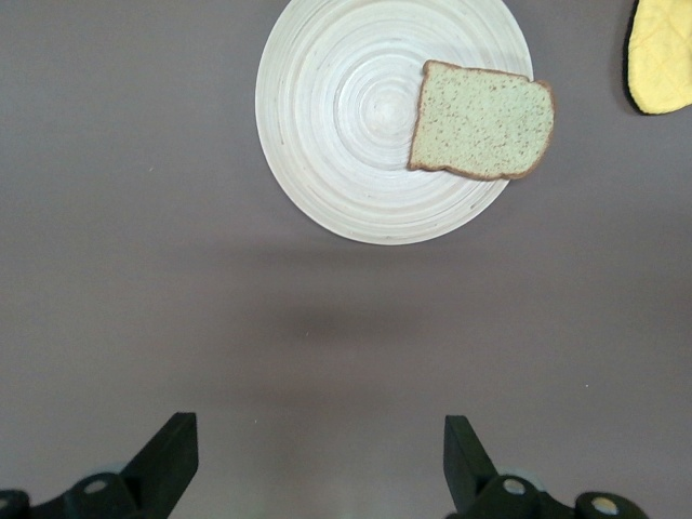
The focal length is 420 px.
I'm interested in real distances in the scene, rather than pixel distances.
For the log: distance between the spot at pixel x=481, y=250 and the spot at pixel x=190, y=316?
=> Roughly 0.383m.
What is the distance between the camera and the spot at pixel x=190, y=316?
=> Roughly 0.545m.
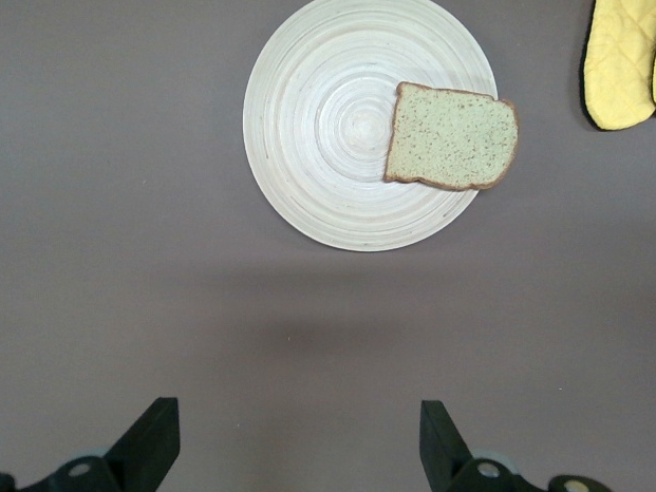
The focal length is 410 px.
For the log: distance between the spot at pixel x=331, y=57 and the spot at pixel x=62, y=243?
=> Roughly 0.422m.
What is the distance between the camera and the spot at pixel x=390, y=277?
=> Roughly 0.547m.
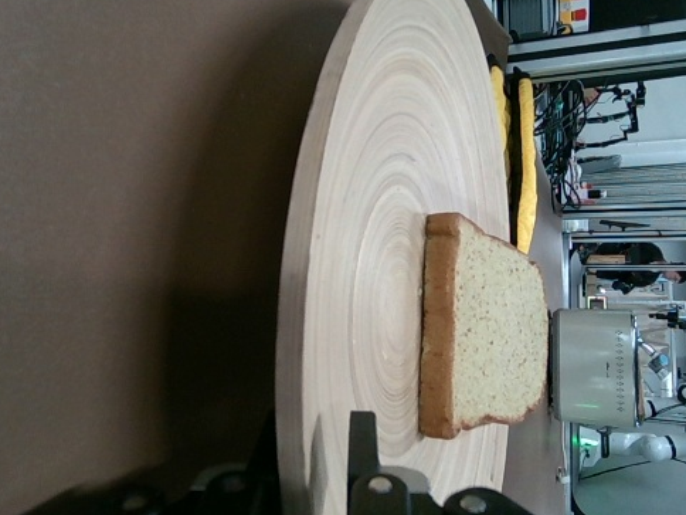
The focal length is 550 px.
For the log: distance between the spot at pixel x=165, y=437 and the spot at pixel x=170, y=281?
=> Roughly 0.039m.
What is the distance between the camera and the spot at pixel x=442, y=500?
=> Roughly 0.291m.
